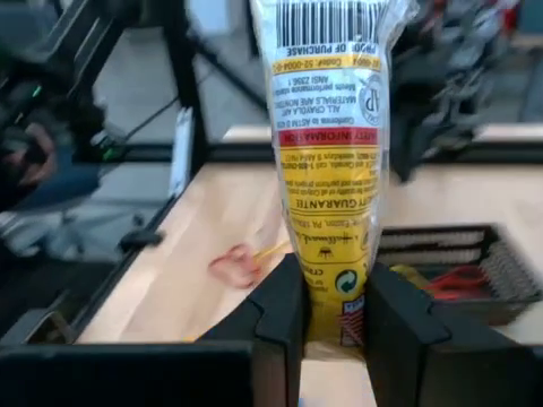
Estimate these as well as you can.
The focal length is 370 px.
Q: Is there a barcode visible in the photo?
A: Yes, there is a barcode near the top of the packaging.
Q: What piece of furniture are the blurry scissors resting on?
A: Table
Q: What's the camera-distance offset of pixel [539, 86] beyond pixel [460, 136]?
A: 174.5cm
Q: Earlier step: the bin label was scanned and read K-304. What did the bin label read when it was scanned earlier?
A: The bin label read K-304.
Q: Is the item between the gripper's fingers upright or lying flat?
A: Held upright
